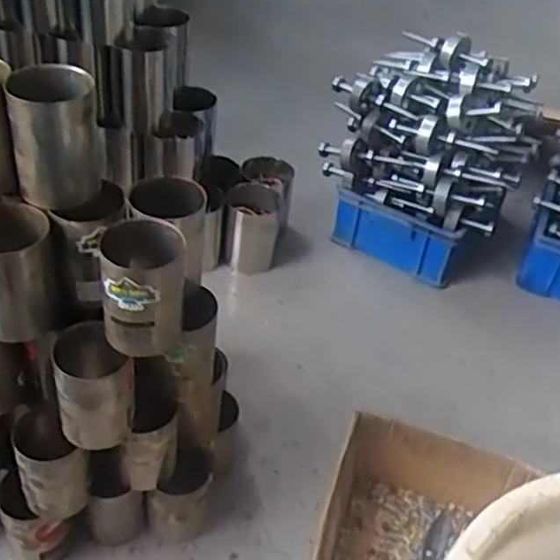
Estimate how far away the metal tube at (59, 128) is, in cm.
76.6
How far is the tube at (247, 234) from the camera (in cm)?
146.4
